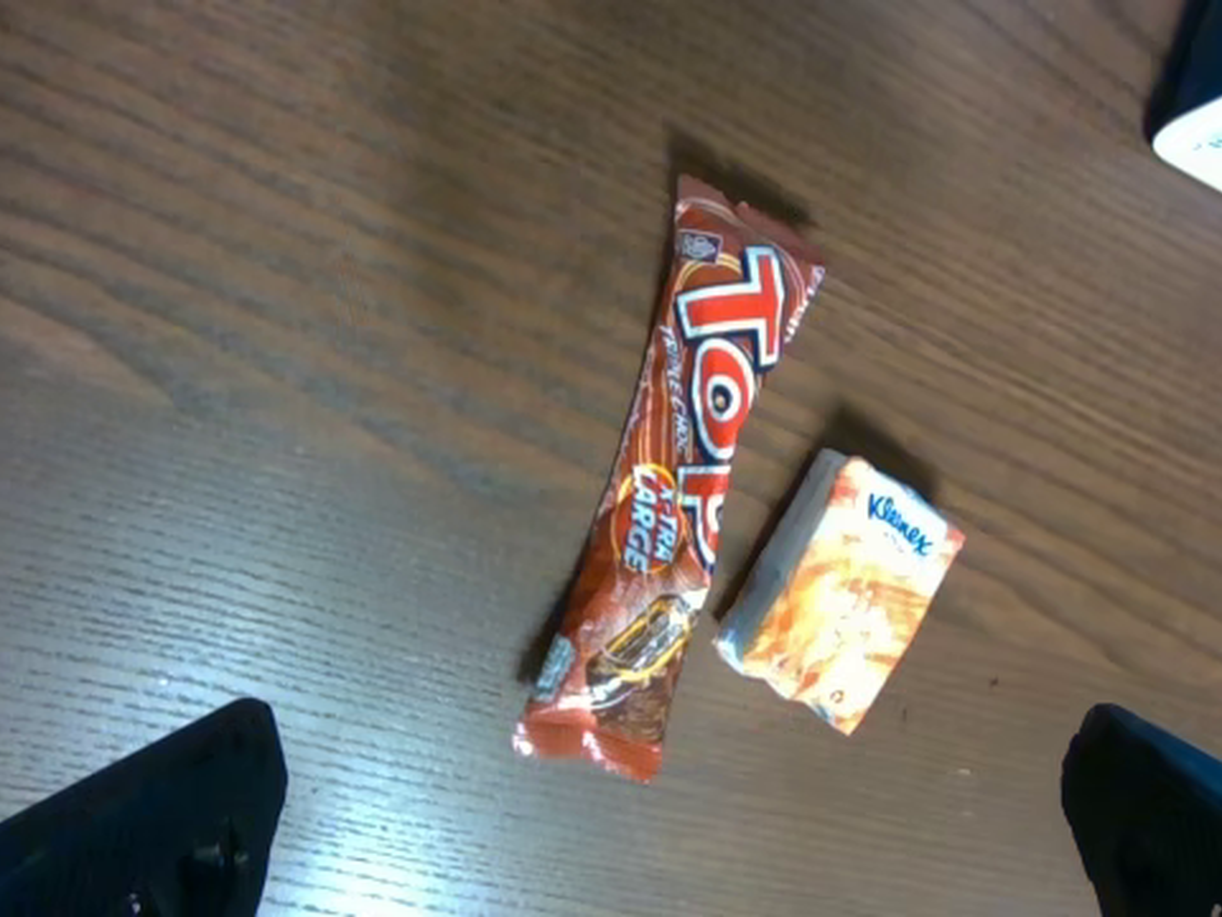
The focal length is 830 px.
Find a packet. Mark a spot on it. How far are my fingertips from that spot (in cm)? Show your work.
Where the fingertips would meet: pixel (660, 753), depth ≈ 9.5 cm
Packet: pixel (744, 278), depth ≈ 22.3 cm
Ahead = object depth − fingertip depth = 22.3 − 9.5 = 12.8 cm
Right of the fingertips ≈ 2.1 cm
Down from the fingertips ≈ -8.3 cm
Distance = √(ahead² + right² + down²) = √(12.8² + 2.1² + (-8.3)²) = 15.4 cm
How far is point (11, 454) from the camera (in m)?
0.210
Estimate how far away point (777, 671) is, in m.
0.246
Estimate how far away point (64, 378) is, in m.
0.211
